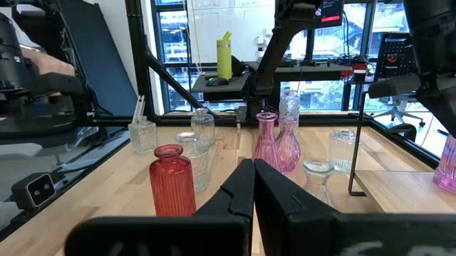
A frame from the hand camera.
(1) To grab the red vase at (169, 169), should the gripper head right or left in the camera's view?
Solution: left
(2) If you ran np.fliplr on the photo, which side would the ribbed pink vase at (445, 171) appear on, right or left?
Solution: left
(3) If this photo were printed on thin paper and viewed through the back against a light, would the red vase at (169, 169) appear to the left or right of the ribbed pink vase at (445, 171)?
Solution: right
